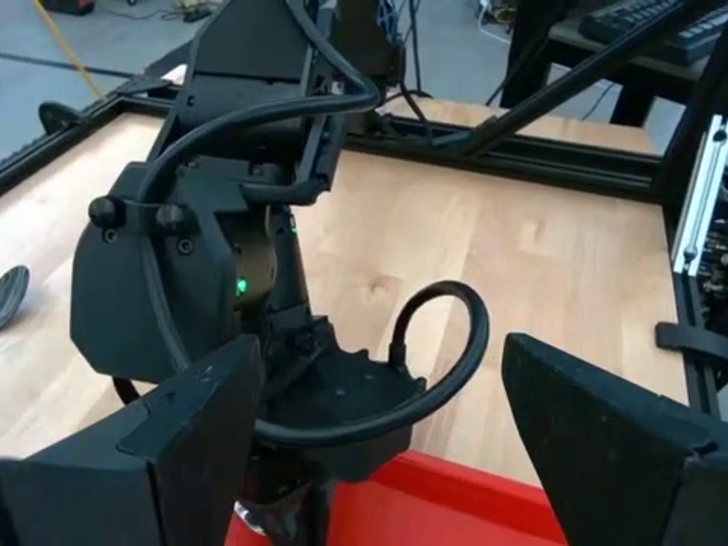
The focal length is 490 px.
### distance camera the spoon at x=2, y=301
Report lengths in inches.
Close to 16.4 inches.

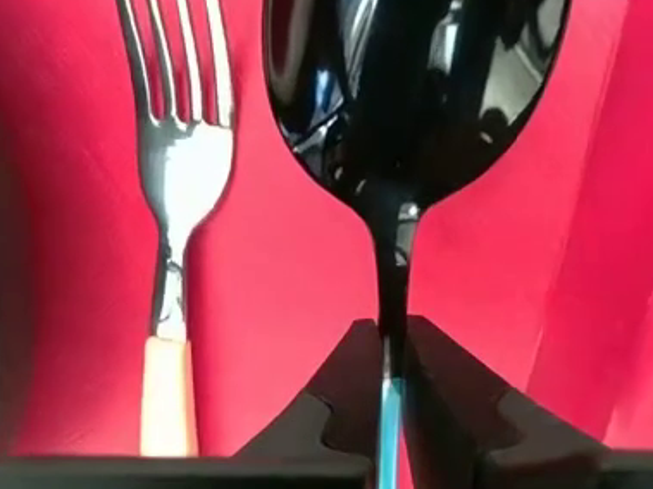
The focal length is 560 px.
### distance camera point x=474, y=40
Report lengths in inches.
Close to 3.0 inches.

